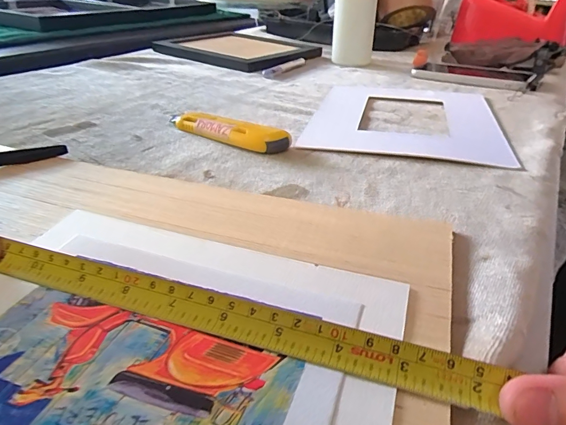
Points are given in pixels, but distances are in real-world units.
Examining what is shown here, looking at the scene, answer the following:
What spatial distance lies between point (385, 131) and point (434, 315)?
0.260 m

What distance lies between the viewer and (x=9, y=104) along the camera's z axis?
0.464m

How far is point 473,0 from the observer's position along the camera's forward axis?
813 mm

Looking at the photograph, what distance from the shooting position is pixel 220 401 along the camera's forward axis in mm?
139

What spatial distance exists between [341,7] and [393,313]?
620 mm

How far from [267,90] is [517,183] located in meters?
0.334

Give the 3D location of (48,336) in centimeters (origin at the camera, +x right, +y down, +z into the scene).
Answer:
(-9.8, 5.2, 16.5)

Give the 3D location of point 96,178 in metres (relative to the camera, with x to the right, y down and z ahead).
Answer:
(-0.143, -0.026, 0.303)

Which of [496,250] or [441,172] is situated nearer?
[496,250]

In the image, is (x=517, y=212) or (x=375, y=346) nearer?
(x=375, y=346)

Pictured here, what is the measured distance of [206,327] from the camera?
0.553 feet

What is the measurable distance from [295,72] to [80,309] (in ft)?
1.783

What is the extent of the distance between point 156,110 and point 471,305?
1.312ft

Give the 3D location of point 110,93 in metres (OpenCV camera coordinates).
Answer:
(-0.226, -0.156, 0.515)

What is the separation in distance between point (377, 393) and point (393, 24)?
0.908 m

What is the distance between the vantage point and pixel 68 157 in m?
0.343

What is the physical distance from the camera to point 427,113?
44.6cm

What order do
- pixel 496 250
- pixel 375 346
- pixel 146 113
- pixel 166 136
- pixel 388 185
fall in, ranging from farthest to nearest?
pixel 146 113 > pixel 166 136 > pixel 388 185 > pixel 496 250 > pixel 375 346

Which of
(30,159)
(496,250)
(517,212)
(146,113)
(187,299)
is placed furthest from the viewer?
(146,113)

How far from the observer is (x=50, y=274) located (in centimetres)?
19.6

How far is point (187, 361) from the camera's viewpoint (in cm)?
15.4

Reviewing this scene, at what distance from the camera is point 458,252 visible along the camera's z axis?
0.722 feet

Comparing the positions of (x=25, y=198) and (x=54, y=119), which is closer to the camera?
(x=25, y=198)
